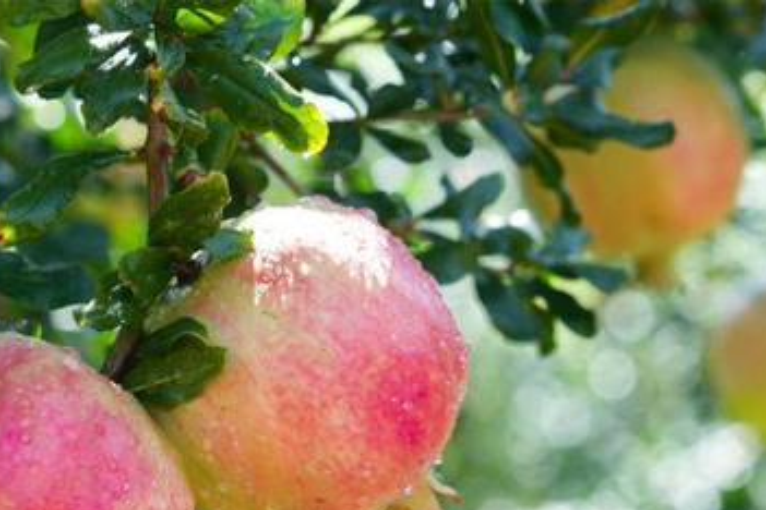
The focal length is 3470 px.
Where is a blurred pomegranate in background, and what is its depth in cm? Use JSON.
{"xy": [660, 175], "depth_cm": 129.3}
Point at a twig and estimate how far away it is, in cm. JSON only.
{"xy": [153, 203], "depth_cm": 87.5}
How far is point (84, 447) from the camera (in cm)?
84.6
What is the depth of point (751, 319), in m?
1.772
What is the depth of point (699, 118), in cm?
127.7
